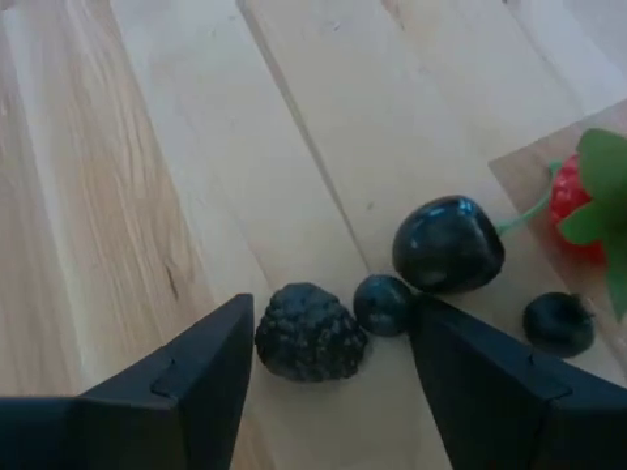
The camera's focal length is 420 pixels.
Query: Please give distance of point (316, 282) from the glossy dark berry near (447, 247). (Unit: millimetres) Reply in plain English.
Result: Between point (316, 282) and the glossy dark berry near (447, 247), the distance is 37 millimetres.
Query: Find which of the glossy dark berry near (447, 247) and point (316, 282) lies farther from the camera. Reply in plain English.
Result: Of the glossy dark berry near (447, 247) and point (316, 282), the more distant from the viewpoint is point (316, 282).
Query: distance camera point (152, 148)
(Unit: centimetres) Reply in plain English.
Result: In camera coordinates, point (152, 148) has a depth of 13.8 centimetres.
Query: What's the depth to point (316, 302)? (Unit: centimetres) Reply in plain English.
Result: From the lens, point (316, 302) is about 10.1 centimetres away.
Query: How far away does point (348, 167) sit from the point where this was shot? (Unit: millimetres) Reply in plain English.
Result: Measured from the camera, point (348, 167) is 126 millimetres away.
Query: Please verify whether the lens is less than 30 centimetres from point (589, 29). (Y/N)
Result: Y
